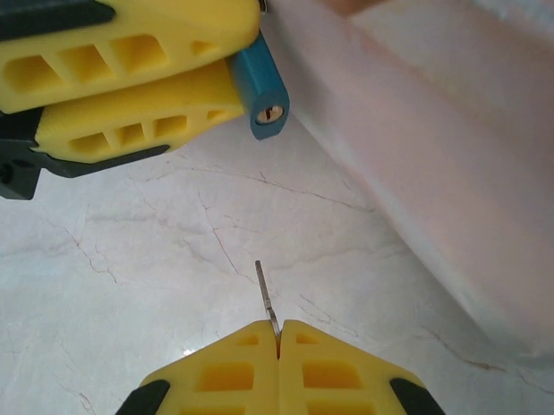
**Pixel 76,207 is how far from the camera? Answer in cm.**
25.6 cm.

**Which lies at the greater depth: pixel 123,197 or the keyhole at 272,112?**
Pixel 123,197.

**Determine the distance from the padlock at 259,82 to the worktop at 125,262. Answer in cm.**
17.2 cm.

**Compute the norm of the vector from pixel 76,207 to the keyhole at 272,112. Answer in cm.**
21.9 cm.

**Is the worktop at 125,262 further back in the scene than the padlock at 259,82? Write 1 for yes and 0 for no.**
1

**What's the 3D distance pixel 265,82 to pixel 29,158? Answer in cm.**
7.4 cm.

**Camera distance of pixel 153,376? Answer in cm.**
6.5 cm.

